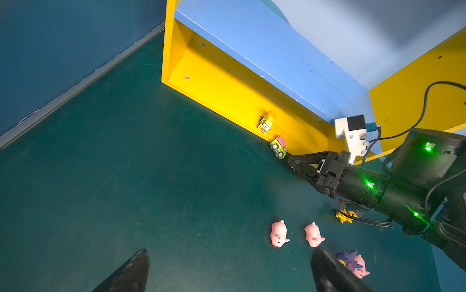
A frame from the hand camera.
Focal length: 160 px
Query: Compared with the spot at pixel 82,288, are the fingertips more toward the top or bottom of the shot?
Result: top
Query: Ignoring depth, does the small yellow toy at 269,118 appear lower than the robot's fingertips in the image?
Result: no
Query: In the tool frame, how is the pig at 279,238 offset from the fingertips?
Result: right: 97mm, down: 189mm, forward: 159mm
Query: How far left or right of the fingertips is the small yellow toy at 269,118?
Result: right: 95mm
